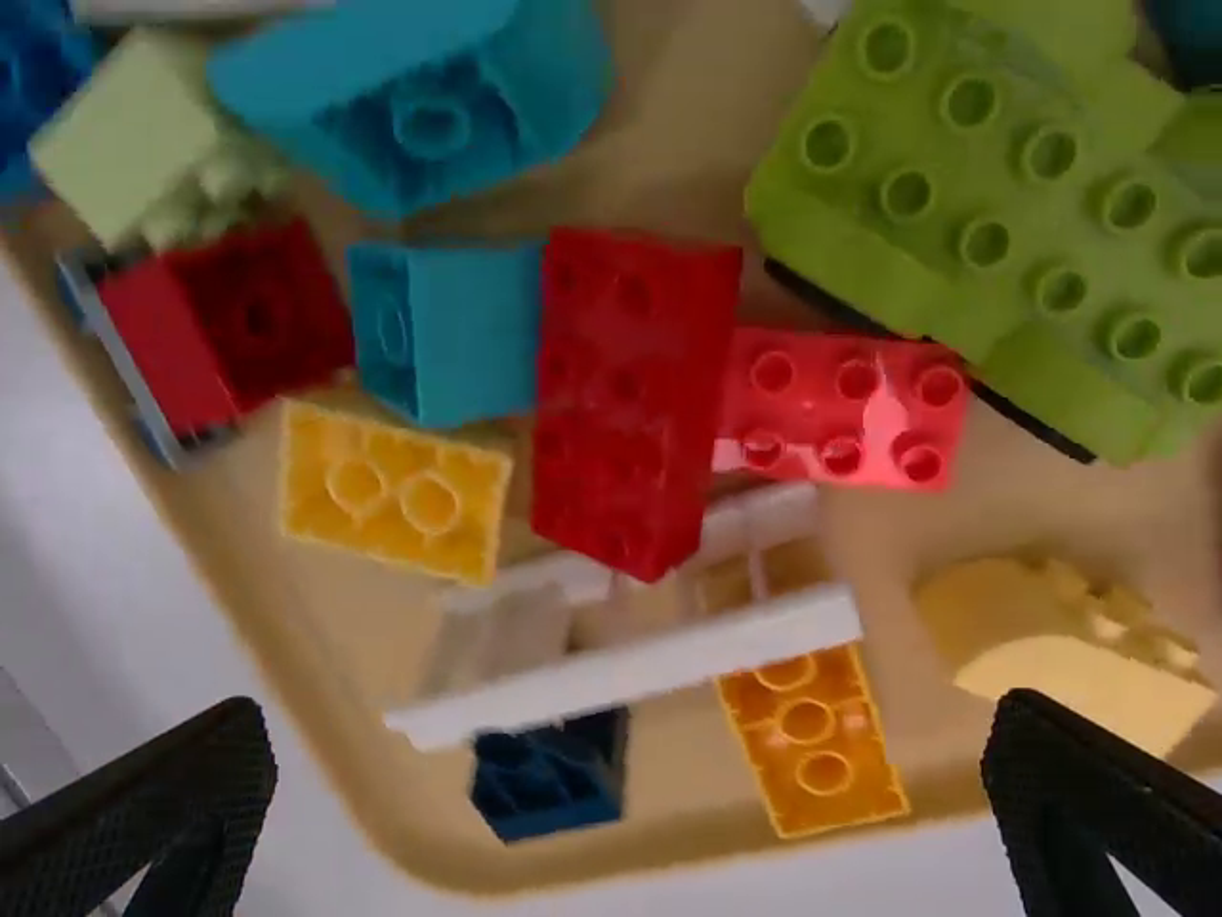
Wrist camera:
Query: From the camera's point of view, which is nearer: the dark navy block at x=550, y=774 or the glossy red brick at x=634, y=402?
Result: The glossy red brick
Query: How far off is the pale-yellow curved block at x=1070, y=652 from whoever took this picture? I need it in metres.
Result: Roughly 0.150 metres
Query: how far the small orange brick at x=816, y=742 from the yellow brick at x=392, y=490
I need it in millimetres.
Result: Roughly 109 millimetres
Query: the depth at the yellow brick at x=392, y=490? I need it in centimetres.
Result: Roughly 15.4 centimetres
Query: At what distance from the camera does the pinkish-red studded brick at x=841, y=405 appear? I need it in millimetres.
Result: Roughly 149 millimetres
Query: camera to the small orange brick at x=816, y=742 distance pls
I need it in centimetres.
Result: Roughly 16.9 centimetres
